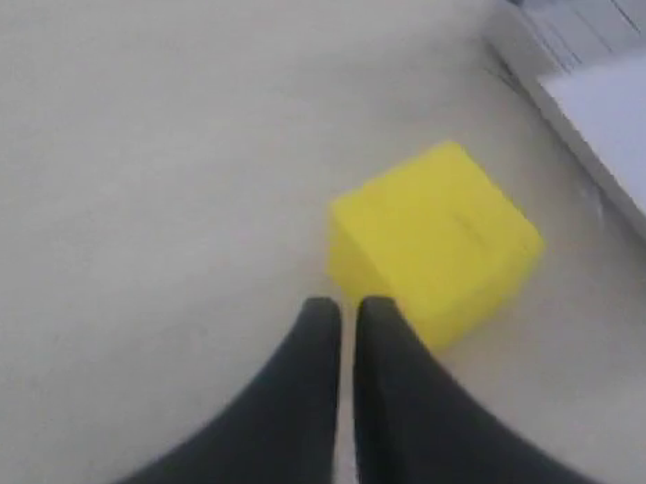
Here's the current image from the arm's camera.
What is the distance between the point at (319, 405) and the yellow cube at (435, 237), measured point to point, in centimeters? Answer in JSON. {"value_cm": 18.6}
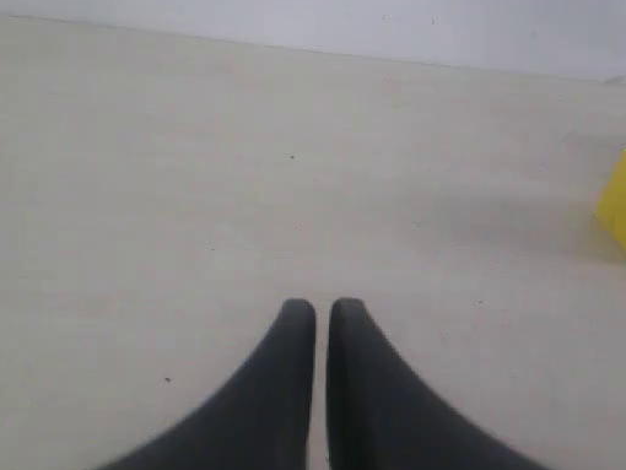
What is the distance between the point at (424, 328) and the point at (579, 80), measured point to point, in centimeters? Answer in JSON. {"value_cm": 47.2}
